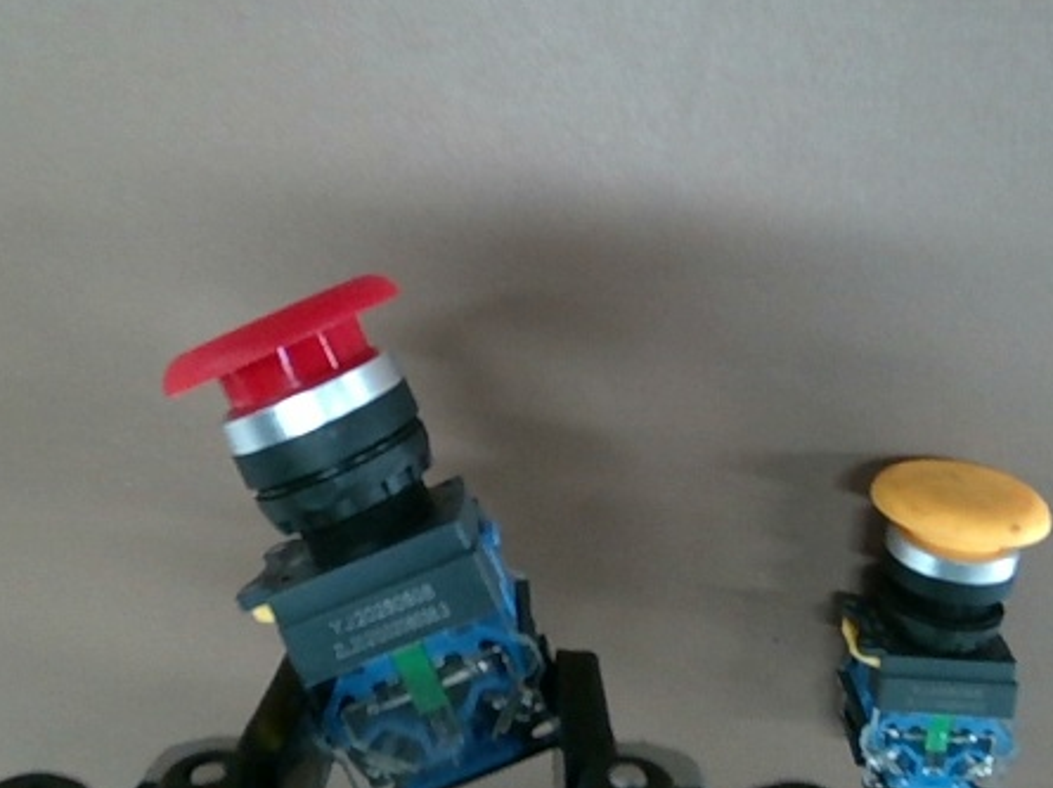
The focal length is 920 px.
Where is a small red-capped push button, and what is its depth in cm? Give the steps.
Location: (299, 346)
Edge pixels: (270, 316), (303, 389)
Size in the image = sqrt((303 - 270)^2 + (389 - 316)^2) = 80 px
True size: about 1.2 cm
Depth = focal length * true size / size in the image = 920 * 1.2 / 80 = 13.8 cm
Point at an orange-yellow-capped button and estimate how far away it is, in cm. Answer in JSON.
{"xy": [966, 512], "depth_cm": 20.9}
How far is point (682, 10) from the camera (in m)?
0.21
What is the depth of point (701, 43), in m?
0.22
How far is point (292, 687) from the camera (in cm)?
14.3
